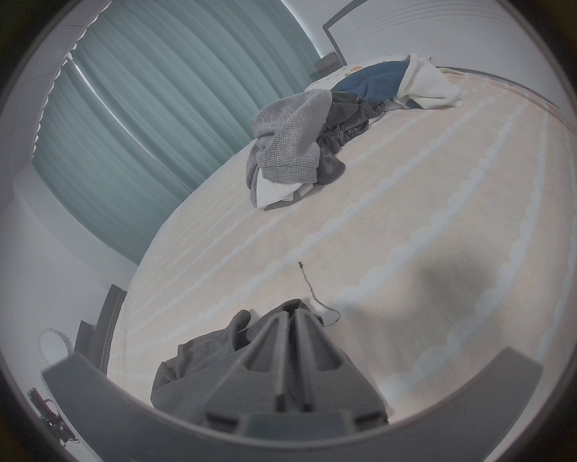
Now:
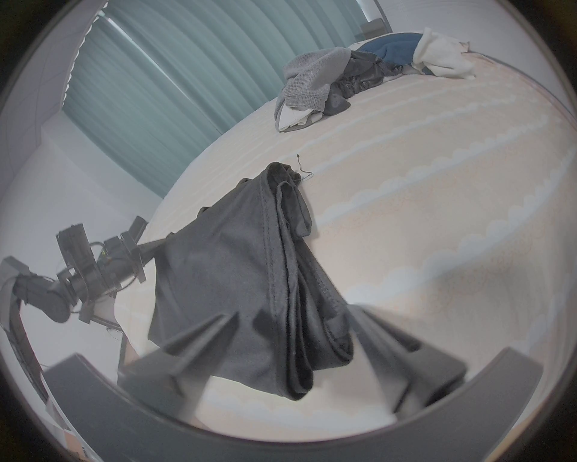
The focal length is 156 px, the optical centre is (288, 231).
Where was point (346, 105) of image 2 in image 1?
[340, 168]
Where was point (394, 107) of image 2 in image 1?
[409, 169]
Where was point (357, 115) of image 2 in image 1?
[365, 188]
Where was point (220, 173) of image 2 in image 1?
[193, 263]
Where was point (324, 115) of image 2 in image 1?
[315, 186]
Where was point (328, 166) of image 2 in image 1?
[360, 299]
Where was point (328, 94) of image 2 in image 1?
[320, 157]
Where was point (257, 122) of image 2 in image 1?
[227, 184]
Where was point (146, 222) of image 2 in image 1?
[123, 291]
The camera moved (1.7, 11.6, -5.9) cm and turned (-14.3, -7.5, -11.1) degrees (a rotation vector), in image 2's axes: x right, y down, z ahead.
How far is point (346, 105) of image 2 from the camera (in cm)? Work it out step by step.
Match in image 1: (340, 168)
Lens distortion: too large to triangulate
Depth ≈ 23.6 cm
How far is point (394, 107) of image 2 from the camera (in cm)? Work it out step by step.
Match in image 1: (409, 169)
Lens distortion: too large to triangulate
Depth ≈ 17.3 cm
